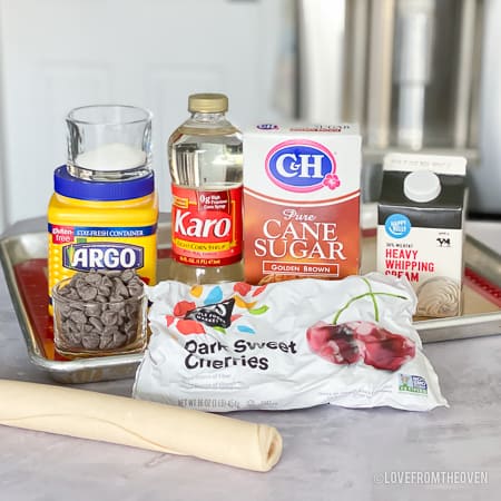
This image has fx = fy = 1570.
Question: What's the actual width across the c&h cane sugar box at (301, 202) (metres)? Roughly is fine. Number only.
Answer: 0.1

Question: The carton spout cap at (422, 186) less wide than 0.07 m?
Answer: yes

Question: Estimate, in the real 3D scene, the distance from the heavy whipping cream carton at (424, 227) to the c&h cane sugar box at (301, 202). Answer in metres. Roughly is fine. Number only.
Answer: 0.1

Question: What depth would a depth sensor at the camera report for the heavy whipping cream carton at (424, 227) (metres)? Roughly is fine. Number only.
Answer: 1.3

Question: How far does the camera sit from the c&h cane sugar box at (301, 202) (metres)? Roughly is fine. Number only.
Answer: 1.3

Question: How far is the carton spout cap at (422, 186) from where the picture was taken (metres)? Roughly is fine. Number only.
Answer: 1.3

Question: Does the heavy whipping cream carton at (424, 227) fit in 0.04 m of space side to side?
Answer: no

